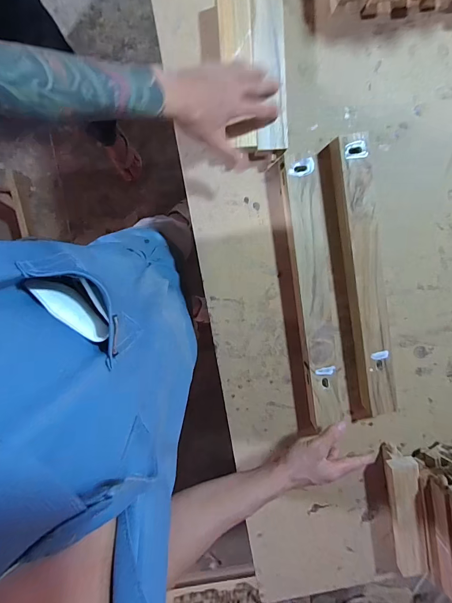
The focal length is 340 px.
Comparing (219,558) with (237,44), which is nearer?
(237,44)

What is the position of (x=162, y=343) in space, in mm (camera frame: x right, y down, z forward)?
(-72, 46, 389)

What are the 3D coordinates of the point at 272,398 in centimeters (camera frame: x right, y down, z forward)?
(8.3, 17.0, 61.6)

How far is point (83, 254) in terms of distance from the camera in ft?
1.19

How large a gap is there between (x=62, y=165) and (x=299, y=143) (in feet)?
3.59

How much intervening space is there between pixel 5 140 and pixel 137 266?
1179 mm

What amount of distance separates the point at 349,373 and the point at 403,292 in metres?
0.17

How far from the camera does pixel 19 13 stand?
64.5cm

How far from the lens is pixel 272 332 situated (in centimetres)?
59.4

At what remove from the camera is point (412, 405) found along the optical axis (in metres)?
0.63

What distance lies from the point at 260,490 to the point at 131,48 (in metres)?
1.45

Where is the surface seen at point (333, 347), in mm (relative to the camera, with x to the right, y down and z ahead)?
(174, 73, 557)

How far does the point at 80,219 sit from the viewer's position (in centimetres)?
133.6

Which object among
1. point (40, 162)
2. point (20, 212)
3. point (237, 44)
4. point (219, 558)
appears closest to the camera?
point (237, 44)

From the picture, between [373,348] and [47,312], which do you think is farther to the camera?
[373,348]

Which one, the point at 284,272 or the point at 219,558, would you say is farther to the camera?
the point at 219,558

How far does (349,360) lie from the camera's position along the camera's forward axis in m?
0.61

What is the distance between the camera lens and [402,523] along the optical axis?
0.61 m

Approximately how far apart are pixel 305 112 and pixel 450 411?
58.9 centimetres

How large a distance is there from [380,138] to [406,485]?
1.897 feet

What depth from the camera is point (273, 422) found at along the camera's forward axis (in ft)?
2.05

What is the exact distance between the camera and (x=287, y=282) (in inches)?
22.72

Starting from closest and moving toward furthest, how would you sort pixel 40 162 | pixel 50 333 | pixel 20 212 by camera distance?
1. pixel 50 333
2. pixel 20 212
3. pixel 40 162
